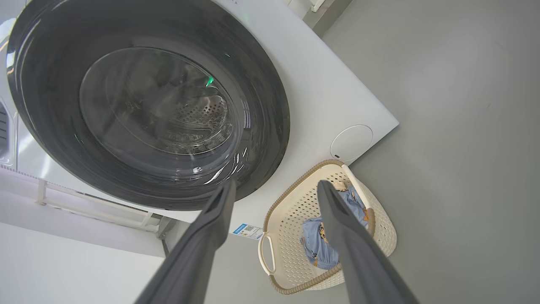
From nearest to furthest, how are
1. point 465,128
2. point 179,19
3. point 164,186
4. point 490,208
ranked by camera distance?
point 179,19 < point 490,208 < point 465,128 < point 164,186

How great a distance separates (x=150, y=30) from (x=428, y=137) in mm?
551

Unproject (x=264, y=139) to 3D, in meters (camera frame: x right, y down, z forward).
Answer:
(-0.011, -0.023, 0.423)

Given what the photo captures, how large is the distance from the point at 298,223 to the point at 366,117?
0.334 metres

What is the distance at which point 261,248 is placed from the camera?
515mm

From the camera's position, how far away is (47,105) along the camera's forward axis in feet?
1.081

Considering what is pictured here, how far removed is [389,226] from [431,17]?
583 millimetres

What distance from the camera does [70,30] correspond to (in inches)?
10.45

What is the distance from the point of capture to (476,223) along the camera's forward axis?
0.326 meters

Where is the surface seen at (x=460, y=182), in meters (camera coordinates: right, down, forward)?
(0.343, 0.055, 0.367)

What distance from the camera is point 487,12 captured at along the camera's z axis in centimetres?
43.5

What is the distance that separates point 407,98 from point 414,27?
25.1 centimetres

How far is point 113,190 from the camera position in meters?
0.474

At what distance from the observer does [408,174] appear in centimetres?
44.8

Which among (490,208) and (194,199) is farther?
(194,199)

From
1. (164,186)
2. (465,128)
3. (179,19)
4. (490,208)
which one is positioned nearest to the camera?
(179,19)

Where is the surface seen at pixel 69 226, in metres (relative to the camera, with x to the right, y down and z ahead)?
(-1.249, 0.466, 1.254)

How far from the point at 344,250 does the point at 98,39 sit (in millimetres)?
398

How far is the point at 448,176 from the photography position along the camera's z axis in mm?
385

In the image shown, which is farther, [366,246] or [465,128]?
[465,128]

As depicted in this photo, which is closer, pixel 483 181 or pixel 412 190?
pixel 483 181

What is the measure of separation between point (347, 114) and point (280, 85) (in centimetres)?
18.5

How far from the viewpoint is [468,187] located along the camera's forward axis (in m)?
0.353
